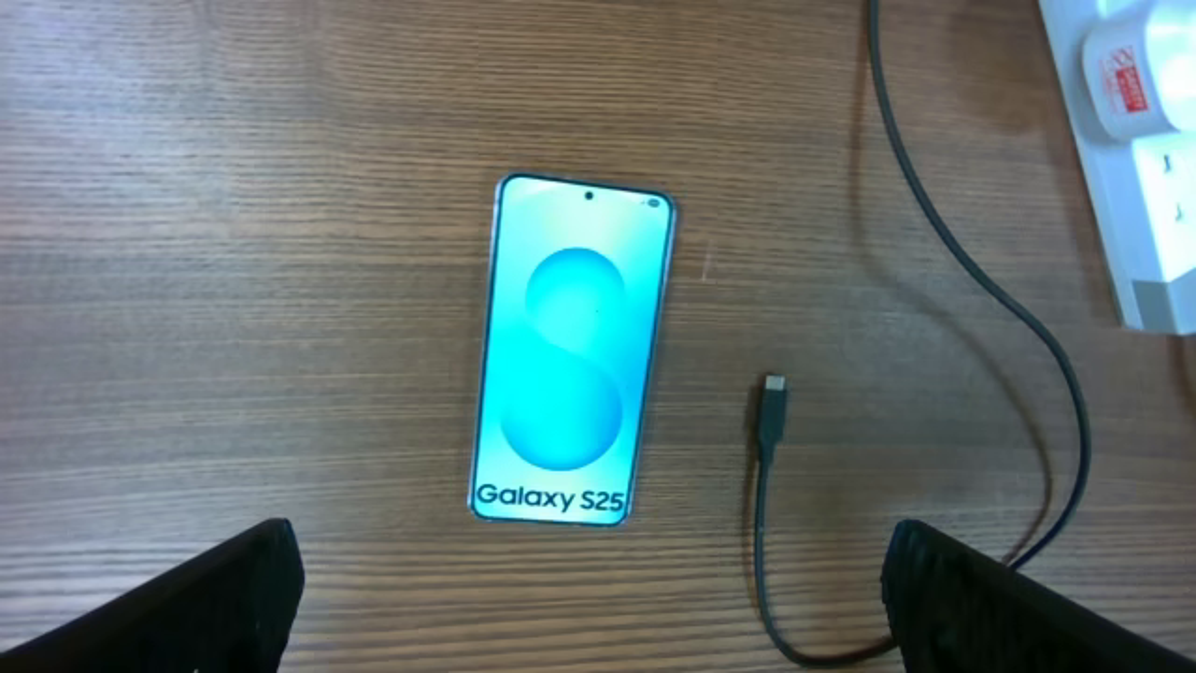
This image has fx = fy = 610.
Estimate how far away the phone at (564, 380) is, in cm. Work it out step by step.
Physical size ≈ 14.3 cm
Edge pixels: (547, 520), (589, 184)
Size in the image = √((589 - 547)² + (520 - 184)²) = 339 px
Depth = focal length × physical size / size in the image = 610 × 14.3 / 339 = 25.7 cm
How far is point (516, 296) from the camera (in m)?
0.243
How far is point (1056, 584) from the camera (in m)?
0.324
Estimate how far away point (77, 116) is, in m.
0.215
